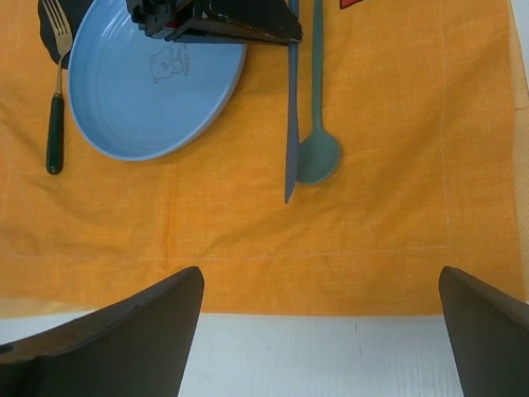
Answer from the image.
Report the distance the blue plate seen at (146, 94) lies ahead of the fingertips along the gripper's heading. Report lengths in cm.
26 cm
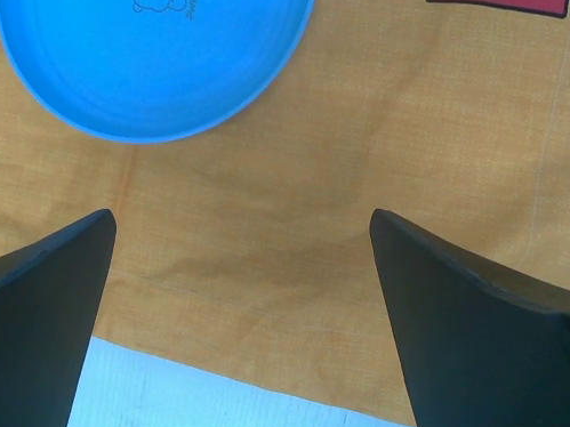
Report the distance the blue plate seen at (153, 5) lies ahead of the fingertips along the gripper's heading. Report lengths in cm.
18 cm
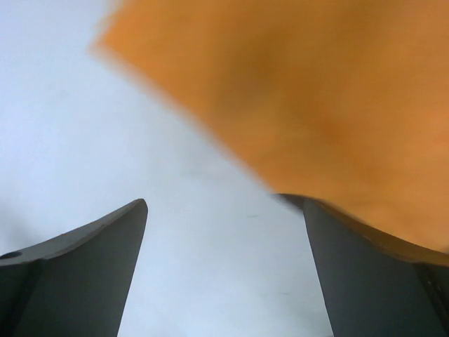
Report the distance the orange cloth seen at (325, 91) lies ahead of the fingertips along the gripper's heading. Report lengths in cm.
7 cm
